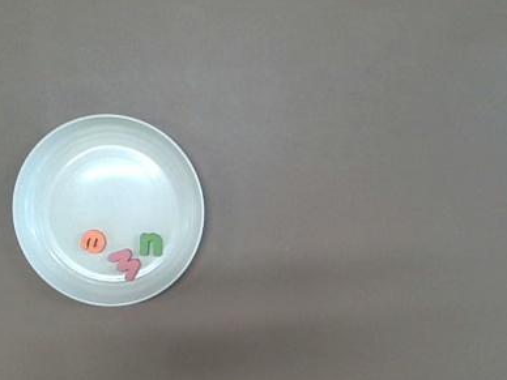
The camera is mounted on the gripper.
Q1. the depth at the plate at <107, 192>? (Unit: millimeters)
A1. 537 millimeters.

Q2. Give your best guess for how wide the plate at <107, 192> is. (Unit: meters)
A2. Probably around 0.196 meters.

